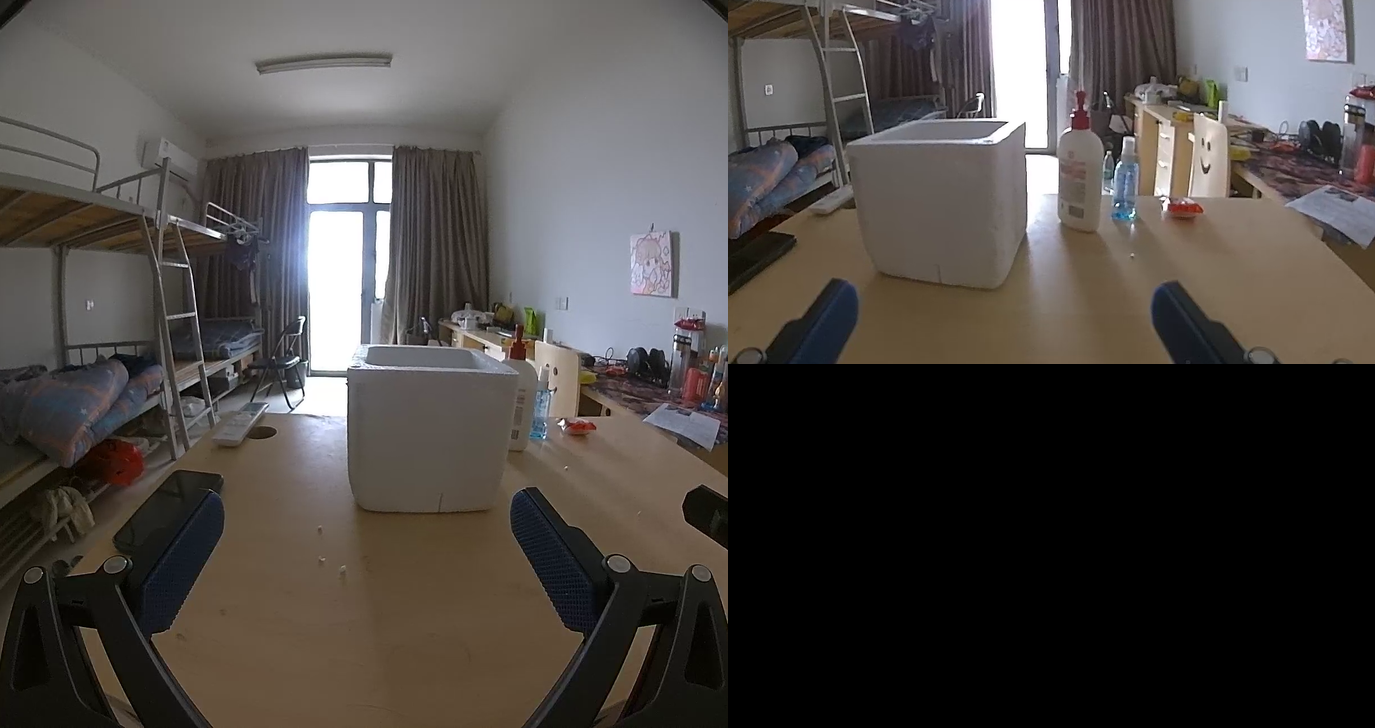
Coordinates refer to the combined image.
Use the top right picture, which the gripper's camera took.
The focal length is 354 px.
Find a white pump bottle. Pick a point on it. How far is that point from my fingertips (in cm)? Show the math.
Where the fingertips would meet: pixel (1007, 279), depth ≈ 12.9 cm
White pump bottle: pixel (1080, 173), depth ≈ 47.0 cm
Ahead = object depth - fingertip depth = 47.0 - 12.9 = 34.1 cm
Right of the fingertips ≈ 10.2 cm
Down from the fingertips ≈ -4.9 cm
Total distance = √(ahead² + right² + down²) = √(34.1² + 10.2² + (-4.9)²) = 35.9 cm
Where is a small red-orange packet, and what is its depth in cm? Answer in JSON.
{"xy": [1183, 209], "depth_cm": 50.6}
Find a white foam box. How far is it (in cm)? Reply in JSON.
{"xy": [944, 201], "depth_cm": 34.5}
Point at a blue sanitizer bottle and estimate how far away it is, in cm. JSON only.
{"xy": [1125, 187], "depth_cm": 52.0}
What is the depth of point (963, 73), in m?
3.674
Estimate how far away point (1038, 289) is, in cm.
36.9
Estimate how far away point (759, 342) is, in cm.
26.5
